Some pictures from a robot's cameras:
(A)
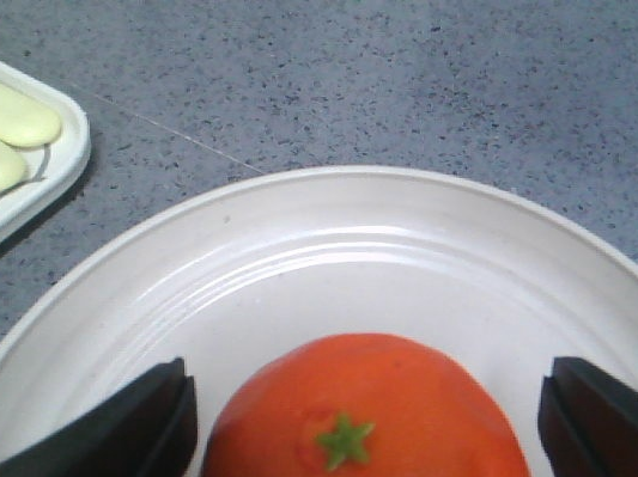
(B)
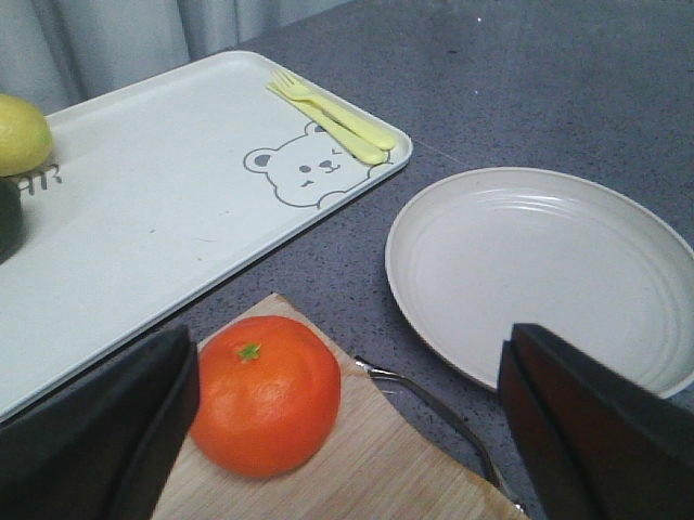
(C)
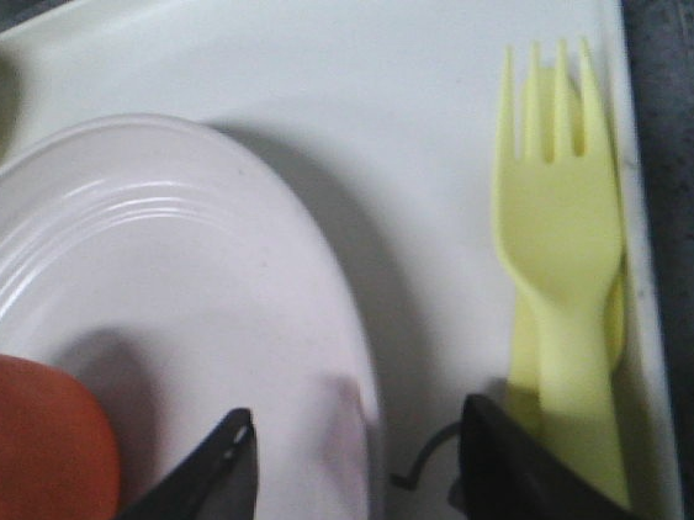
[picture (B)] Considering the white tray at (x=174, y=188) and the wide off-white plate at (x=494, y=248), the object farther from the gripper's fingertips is the white tray.
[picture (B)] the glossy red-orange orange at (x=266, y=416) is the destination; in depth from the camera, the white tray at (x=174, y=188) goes closer
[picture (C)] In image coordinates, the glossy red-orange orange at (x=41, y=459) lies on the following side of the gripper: left.
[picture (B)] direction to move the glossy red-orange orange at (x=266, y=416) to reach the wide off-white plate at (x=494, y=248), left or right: right
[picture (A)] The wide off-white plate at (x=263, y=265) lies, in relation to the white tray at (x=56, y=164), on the right side of it in the image.
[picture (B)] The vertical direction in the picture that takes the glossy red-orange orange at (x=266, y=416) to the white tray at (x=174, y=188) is up.
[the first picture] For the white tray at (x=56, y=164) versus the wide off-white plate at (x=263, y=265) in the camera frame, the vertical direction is up.
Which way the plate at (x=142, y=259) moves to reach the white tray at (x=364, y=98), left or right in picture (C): right.
